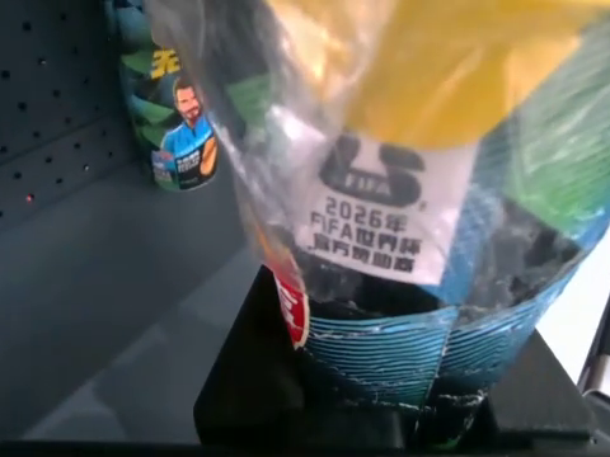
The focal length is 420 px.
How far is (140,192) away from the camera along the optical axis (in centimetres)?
39.3

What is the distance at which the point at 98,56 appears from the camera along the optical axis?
33.4 centimetres

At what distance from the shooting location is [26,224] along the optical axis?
0.355 meters

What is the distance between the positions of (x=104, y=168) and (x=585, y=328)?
0.560 m

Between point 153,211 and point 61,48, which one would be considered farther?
point 153,211

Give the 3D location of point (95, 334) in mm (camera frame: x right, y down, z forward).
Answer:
(-147, 75, 303)

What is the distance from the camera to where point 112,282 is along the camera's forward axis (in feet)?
1.085

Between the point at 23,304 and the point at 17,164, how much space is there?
0.347ft

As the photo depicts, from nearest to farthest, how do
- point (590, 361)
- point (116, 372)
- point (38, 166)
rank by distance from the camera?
point (116, 372)
point (38, 166)
point (590, 361)

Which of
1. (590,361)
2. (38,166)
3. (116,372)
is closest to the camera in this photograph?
(116,372)

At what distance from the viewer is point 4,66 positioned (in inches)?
11.37

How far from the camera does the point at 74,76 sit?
0.328 meters

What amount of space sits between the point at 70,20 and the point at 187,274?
0.200m

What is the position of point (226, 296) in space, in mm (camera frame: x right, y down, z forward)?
(-61, 54, 334)

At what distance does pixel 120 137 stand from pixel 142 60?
0.370 feet

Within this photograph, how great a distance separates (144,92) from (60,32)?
2.56 inches

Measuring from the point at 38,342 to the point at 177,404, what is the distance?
106mm

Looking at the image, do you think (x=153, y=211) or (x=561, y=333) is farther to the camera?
(x=561, y=333)

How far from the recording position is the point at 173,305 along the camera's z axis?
0.325 m

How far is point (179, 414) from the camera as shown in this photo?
275 mm

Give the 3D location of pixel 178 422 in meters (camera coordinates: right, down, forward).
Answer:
(-0.081, 0.125, 0.271)

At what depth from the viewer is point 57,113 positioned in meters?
0.334

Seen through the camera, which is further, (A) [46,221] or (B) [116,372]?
(A) [46,221]
